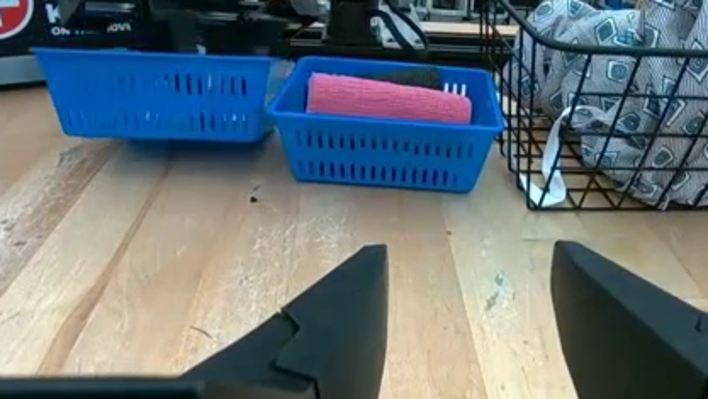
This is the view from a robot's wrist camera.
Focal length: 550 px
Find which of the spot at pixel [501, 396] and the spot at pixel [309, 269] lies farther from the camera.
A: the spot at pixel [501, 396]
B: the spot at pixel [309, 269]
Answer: B
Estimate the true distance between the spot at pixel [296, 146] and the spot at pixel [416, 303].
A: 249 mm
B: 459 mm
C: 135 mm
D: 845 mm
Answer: C
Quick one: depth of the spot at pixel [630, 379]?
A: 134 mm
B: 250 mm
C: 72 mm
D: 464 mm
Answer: C
